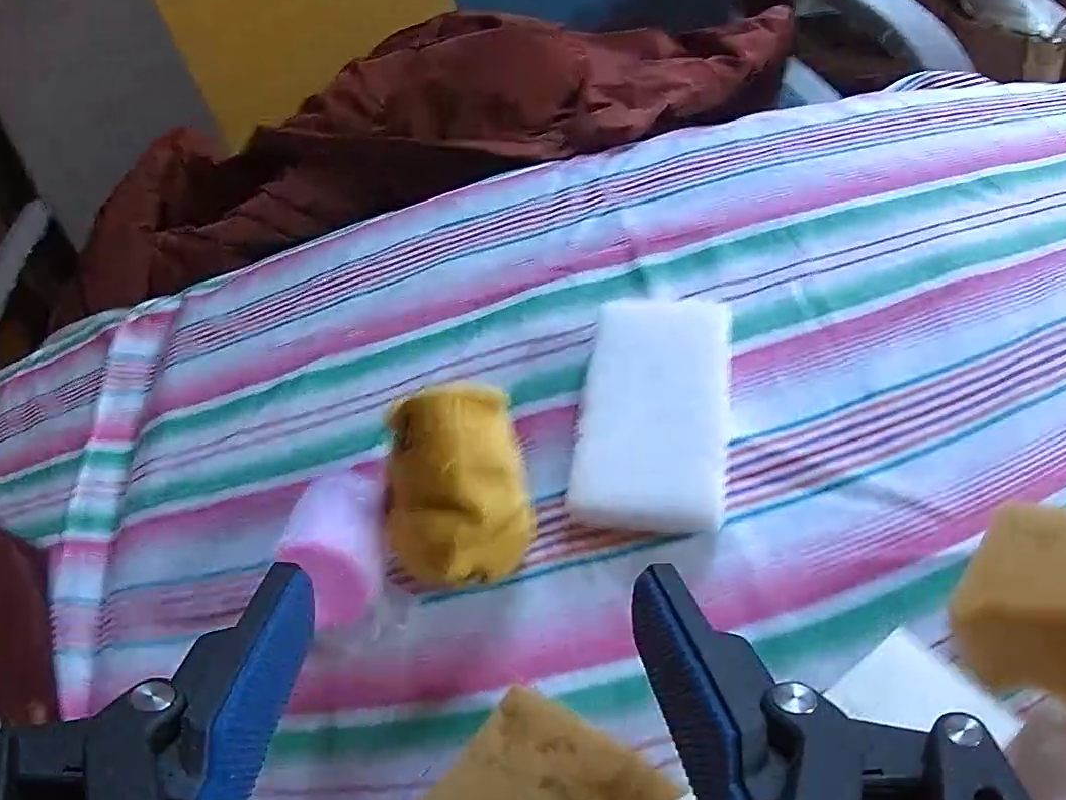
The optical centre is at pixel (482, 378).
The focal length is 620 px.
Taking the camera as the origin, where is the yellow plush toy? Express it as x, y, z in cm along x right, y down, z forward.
(-0.3, 2.8, 18.9)
